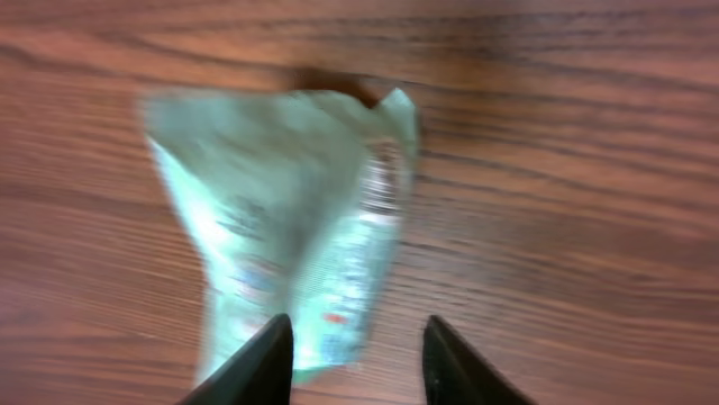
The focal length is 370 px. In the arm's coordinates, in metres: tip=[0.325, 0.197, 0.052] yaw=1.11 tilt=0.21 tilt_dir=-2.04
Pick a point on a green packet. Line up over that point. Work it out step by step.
Green packet: at (285, 167)
Going straight down, the gripper lands at: (384, 235)
Gap right in the image ≈ -0.036 m
Gap up in the image ≈ 0.028 m
Image right, in the arm's axes = (cos(yaw), sin(yaw)) = (cos(1.11), sin(1.11)) = (0.445, 0.896)
Image up, in the arm's axes = (-sin(yaw), cos(yaw)) = (-0.896, 0.445)
Move = gap right × image right + gap up × image up = -0.036 × (0.445, 0.896) + 0.028 × (-0.896, 0.445) = (-0.041, -0.020) m
Goal = tip + move = (0.325, 0.197) + (-0.041, -0.020) = (0.284, 0.177) m
Length of the move = √((-0.041)² + (-0.020)²) = 0.046 m
Lined up to begin with (within 0.02 m)? 0.046 ≥ 0.02, so no
